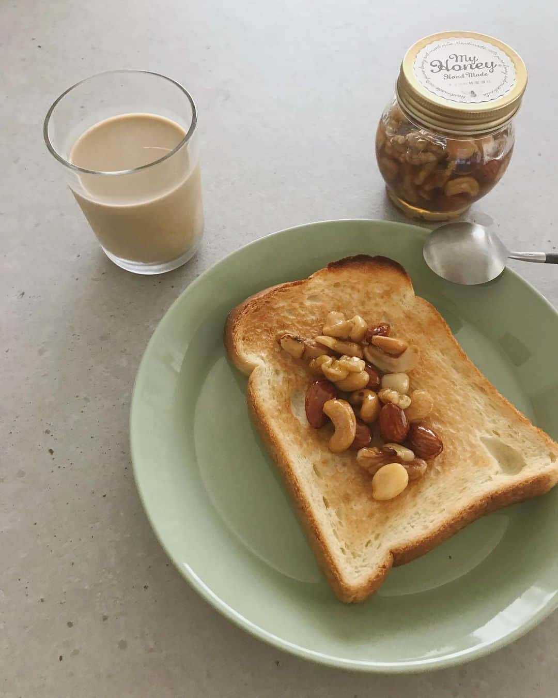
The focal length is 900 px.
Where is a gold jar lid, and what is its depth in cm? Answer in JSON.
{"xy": [461, 81], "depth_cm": 40.7}
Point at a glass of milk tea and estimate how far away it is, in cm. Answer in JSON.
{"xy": [132, 165], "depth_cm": 42.6}
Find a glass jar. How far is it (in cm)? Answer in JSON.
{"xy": [450, 123], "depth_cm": 40.3}
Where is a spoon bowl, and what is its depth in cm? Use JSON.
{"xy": [465, 253], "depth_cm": 43.7}
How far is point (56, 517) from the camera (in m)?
0.404
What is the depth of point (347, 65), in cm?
54.5
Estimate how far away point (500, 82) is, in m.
0.407
